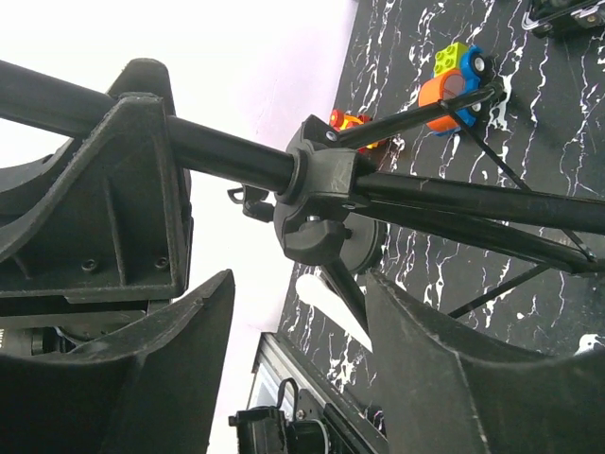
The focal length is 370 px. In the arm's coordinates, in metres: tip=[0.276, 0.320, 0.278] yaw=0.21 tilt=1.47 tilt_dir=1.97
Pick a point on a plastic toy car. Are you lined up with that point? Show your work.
Plastic toy car: at (460, 65)
Going straight down, the gripper lands: right of the image
Error right in the image: about -0.035 m
Error up in the image: about 0.305 m
Image right, in the arm's axes = (cos(yaw), sin(yaw)) = (cos(0.21), sin(0.21)) = (0.978, 0.208)
Image up, in the arm's axes = (-sin(yaw), cos(yaw)) = (-0.208, 0.978)
Move = error right * image right + error up * image up = -0.035 * (0.978, 0.208) + 0.305 * (-0.208, 0.978) = (-0.098, 0.291) m
Goal = tip + move = (0.276, 0.320) + (-0.098, 0.291) = (0.178, 0.611) m
Length of the move = sqrt((-0.098)^2 + 0.291^2) = 0.307 m
Lined up (within 0.02 m)? 0.307 >= 0.02, so no
